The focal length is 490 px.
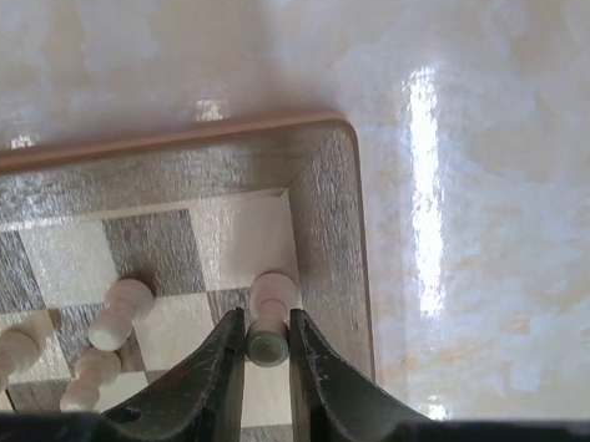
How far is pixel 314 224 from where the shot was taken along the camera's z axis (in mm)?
160

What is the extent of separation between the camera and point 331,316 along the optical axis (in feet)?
0.562

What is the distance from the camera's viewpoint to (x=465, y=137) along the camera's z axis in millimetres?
174

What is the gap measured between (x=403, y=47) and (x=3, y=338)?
0.569 feet

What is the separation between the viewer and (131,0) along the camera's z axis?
0.534 ft

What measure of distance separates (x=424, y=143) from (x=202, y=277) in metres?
0.091

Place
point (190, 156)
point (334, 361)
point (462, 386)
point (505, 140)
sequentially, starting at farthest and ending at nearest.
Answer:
point (462, 386)
point (505, 140)
point (190, 156)
point (334, 361)

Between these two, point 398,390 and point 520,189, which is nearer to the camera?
point 520,189

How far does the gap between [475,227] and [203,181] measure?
4.02 inches

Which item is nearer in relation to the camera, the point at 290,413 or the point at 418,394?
the point at 290,413

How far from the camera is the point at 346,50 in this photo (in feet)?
0.545

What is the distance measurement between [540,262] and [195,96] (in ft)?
0.469

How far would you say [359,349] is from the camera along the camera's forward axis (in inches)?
6.90

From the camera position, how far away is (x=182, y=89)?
0.171 m

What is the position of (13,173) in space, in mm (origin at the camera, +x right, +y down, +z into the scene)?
(-92, -15, 156)

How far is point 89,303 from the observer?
171 millimetres

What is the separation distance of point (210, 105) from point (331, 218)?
0.059 meters

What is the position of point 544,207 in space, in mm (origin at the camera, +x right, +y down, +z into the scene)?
(92, -5, 182)

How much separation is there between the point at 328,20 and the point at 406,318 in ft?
0.380

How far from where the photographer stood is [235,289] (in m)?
0.168

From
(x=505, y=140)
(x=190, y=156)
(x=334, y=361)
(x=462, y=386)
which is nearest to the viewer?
(x=334, y=361)

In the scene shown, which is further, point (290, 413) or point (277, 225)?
point (290, 413)

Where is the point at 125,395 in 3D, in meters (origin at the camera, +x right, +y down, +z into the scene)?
(-0.066, 0.068, 0.184)
